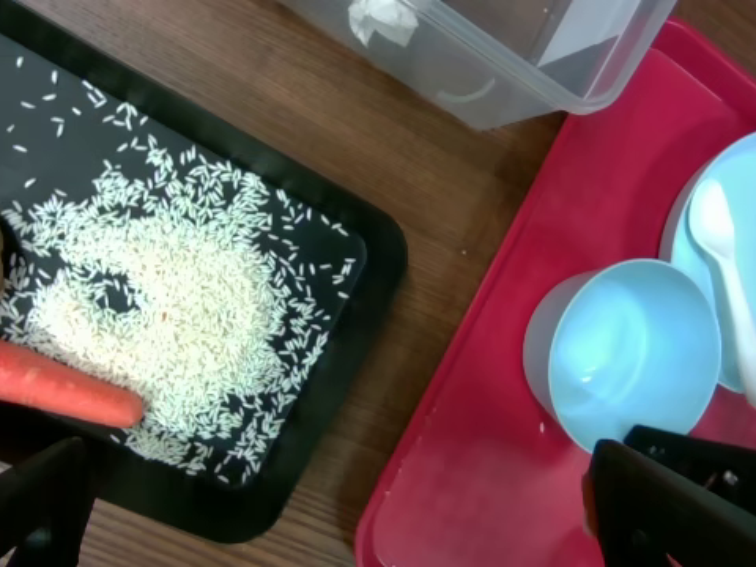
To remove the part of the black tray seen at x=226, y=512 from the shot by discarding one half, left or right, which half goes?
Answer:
Left.
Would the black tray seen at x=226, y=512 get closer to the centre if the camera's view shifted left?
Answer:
Yes.
